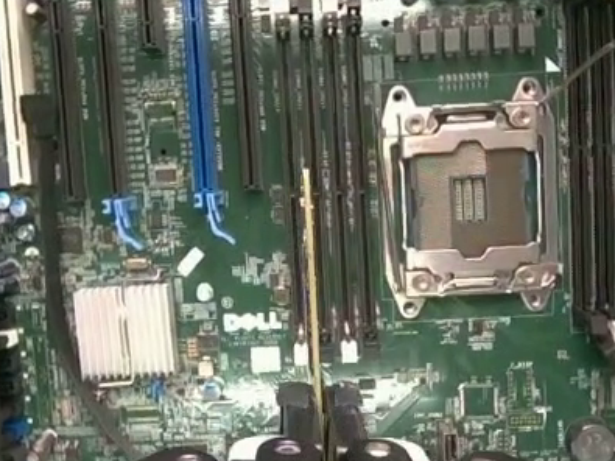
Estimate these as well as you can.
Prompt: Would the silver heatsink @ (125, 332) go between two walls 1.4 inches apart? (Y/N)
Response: N.

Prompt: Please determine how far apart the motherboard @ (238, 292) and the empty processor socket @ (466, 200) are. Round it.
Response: The estimated distance from the empty processor socket @ (466, 200) to the motherboard @ (238, 292) is 4 inches.

